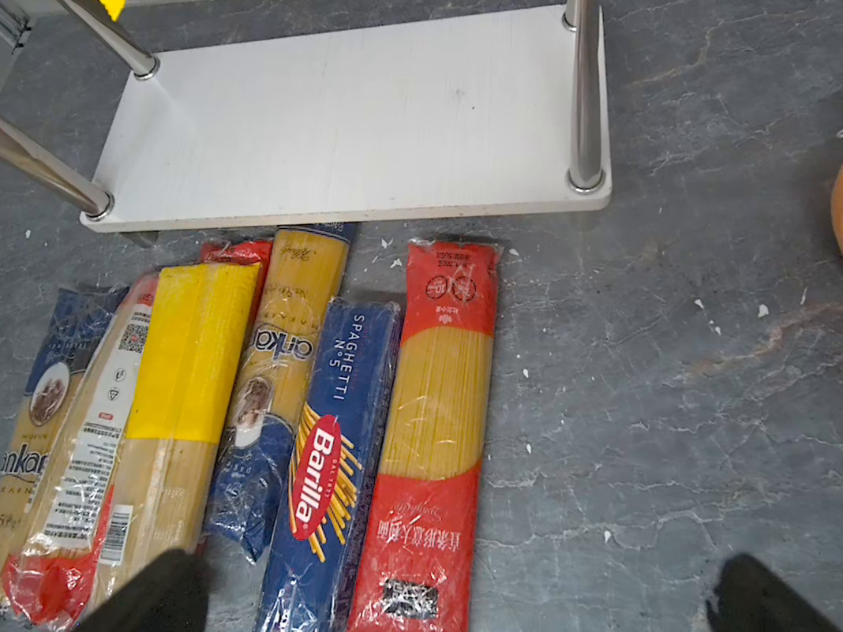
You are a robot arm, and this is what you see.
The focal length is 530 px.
The blue Barilla pack seen at [320, 527] left of the jaws? Reply YES or NO.
=> YES.
Would the fingers be to the left of the red-ended pack seen at [421, 534] in this picture? Reply YES or NO.
=> NO.
